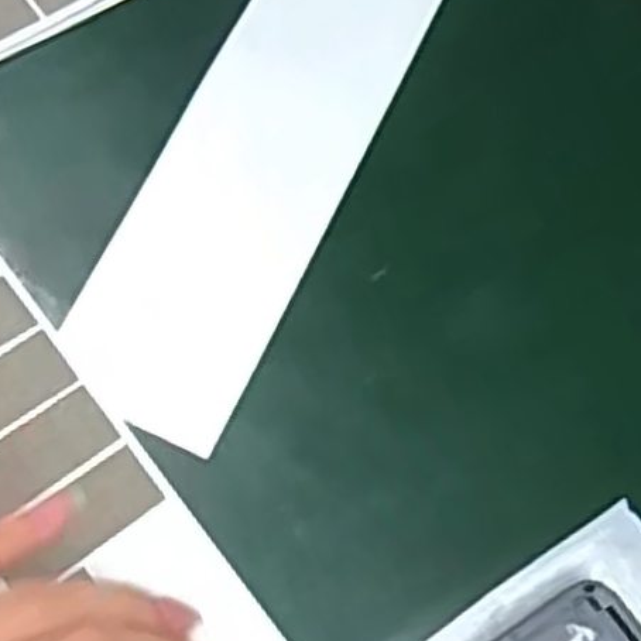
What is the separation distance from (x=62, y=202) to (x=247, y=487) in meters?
0.107

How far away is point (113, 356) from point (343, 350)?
0.069 meters

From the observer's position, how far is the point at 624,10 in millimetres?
391

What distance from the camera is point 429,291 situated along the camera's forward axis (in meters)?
0.345

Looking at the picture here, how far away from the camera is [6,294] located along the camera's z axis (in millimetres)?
326

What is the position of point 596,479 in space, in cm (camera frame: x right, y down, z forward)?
(7.8, 4.6, 32.3)

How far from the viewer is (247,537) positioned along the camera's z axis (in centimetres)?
30.8

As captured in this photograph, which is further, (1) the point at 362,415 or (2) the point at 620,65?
(2) the point at 620,65

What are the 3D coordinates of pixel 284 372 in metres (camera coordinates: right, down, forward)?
(-0.011, 0.015, 0.328)

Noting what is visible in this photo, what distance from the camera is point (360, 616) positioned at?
30.2cm

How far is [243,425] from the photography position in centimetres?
31.8

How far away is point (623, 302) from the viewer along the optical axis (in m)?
0.349

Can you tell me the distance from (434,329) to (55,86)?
0.145 meters

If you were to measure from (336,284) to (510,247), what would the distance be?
0.183 ft

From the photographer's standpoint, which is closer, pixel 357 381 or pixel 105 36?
pixel 357 381

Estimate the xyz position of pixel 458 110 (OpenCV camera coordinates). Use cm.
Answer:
(4.4, -6.7, 37.0)

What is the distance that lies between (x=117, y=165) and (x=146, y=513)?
0.112 meters

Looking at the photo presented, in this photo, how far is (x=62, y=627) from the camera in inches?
9.47

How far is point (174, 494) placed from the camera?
310 mm

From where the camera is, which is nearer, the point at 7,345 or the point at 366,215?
the point at 7,345

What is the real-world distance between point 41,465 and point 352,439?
0.296 ft
